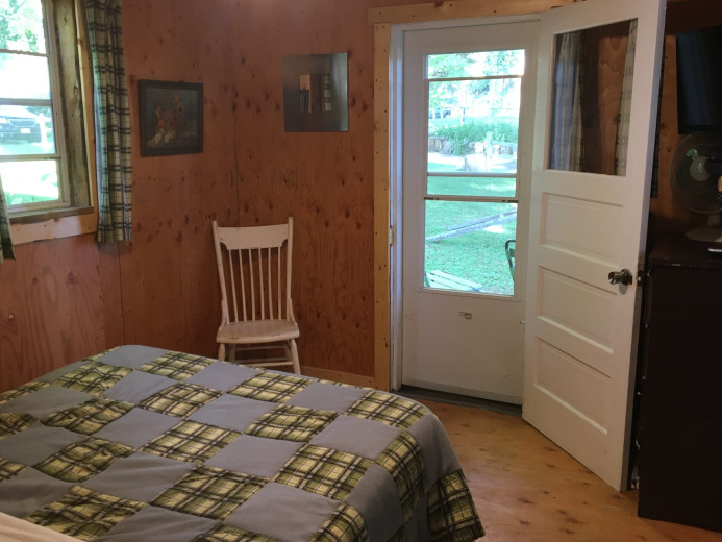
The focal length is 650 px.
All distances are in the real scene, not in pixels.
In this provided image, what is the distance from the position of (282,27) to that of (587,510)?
2.90 metres

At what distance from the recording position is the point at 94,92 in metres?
2.92

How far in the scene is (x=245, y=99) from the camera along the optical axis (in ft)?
12.6

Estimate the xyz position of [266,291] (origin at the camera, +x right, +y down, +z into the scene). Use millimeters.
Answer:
(-595, 128, 4055)

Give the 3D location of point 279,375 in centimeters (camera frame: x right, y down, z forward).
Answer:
(-30, 39, 239)

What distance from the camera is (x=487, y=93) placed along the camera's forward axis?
3385 millimetres

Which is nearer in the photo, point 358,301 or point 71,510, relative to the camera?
point 71,510

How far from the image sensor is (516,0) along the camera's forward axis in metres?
3.10

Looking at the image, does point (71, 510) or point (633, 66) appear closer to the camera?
point (71, 510)

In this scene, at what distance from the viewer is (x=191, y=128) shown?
358cm

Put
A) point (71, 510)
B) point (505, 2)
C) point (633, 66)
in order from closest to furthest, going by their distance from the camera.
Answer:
point (71, 510) < point (633, 66) < point (505, 2)

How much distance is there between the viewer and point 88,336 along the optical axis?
3051 mm

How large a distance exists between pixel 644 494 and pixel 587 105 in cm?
169

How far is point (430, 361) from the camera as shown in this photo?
3.81 m

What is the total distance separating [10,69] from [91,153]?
471 mm

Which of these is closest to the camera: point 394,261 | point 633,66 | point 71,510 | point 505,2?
point 71,510

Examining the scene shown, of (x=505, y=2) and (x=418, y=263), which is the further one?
(x=418, y=263)

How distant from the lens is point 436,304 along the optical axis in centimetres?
373

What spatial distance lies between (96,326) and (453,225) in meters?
1.93

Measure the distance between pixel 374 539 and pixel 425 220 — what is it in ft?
7.47

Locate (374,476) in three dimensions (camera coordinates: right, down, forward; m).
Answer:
(0.04, 0.55, 1.72)

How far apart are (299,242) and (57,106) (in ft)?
4.97

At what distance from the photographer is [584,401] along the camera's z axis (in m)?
2.97
